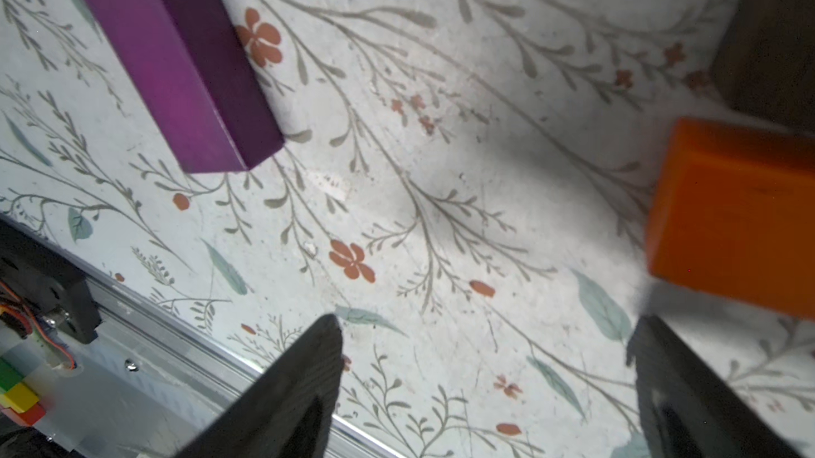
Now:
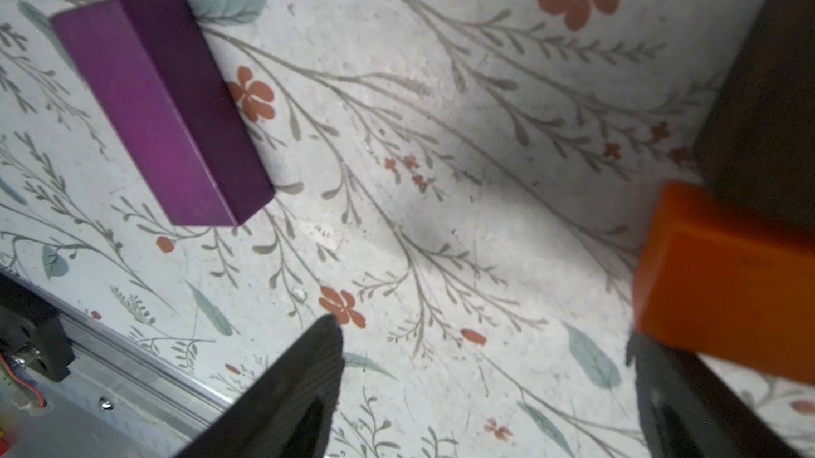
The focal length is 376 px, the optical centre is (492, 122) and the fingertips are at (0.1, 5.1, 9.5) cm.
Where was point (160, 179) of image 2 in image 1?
[171, 124]
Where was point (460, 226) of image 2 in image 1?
[467, 169]
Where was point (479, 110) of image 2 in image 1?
[485, 41]
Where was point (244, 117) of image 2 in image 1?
[253, 63]
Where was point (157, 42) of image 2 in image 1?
out of view
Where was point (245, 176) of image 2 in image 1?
[254, 121]
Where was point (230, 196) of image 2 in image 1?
[239, 139]
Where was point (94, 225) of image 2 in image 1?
[114, 184]
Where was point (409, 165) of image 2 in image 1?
[416, 105]
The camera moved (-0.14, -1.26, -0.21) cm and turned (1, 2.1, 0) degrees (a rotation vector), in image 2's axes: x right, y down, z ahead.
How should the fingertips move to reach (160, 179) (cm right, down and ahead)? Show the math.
In image 1: (171, 124)
Lens distortion: small
Corrected for the turn = (171, 124) rotated by (-1, -2.1, 0) degrees = (146, 131)
Parallax in y = 131 - 179 = -48 px
Pixels from centre = 131 - 122 = 9 px
Depth = (focal length * move down - pixels from centre * move ahead) / parallax = (376 * (-1.26) - 9 * (-0.21)) / (-48) = (-473.76 - (-1.89)) / (-48) = -471.87 / (-48) = 9.8 cm
Right of the camera = (x - centre x) * depth / focal length = (160 - 492) * 9.8 / 376 = -8.7 cm
Down from the camera = (y - centre y) * depth / focal length = (179 - 122) * 9.8 / 376 = 1.5 cm
From the fingertips = (right, down, depth) - fingertips = (-8.7, 1.5, 9.8) - (0.1, 5.1, 9.5) = (-8.8, -3.6, 0.3) cm
Would the fingertips close on that exact spot? no
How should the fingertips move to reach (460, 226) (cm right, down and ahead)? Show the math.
In image 1: (467, 169)
Lens distortion: small, but non-square pixels can throw off triangulation
Depth by eye ~ 10.1 cm
Right of the camera ~ -0.9 cm
Down from the camera ~ 2.6 cm
From the fingertips = (right, down, depth) - fingertips = (-0.9, 2.6, 10.1) - (0.1, 5.1, 9.5) = (-1.0, -2.5, 0.6) cm
Would the fingertips close on that exact spot? no
